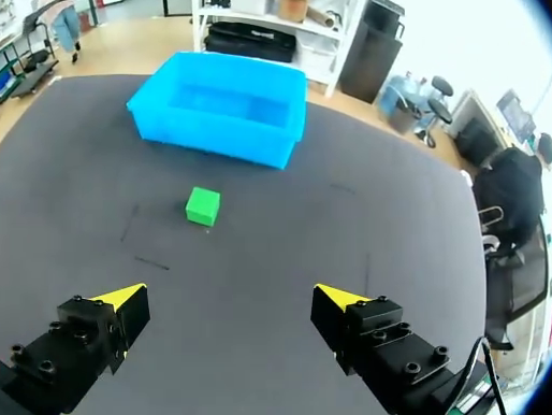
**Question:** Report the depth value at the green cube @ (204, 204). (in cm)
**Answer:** 23 centimeters

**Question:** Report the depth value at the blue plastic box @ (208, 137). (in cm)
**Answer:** 27 centimeters

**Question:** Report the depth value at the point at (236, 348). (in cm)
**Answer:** 20 centimeters

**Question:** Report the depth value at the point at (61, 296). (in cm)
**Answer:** 17 centimeters

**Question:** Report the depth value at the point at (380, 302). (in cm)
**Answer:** 8 centimeters

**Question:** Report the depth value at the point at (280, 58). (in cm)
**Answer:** 151 centimeters

